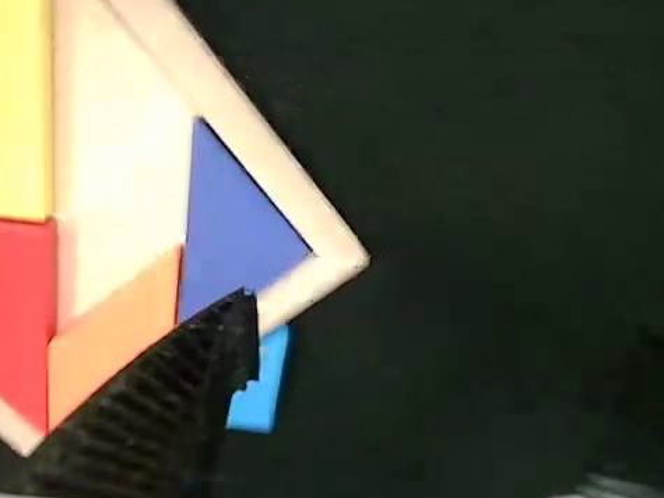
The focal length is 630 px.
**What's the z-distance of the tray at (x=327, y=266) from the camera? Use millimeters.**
181 mm.

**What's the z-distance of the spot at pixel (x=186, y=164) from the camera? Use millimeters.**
170 mm.

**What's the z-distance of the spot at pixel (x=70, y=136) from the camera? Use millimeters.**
165 mm.

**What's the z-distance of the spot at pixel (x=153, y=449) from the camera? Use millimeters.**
88 mm.

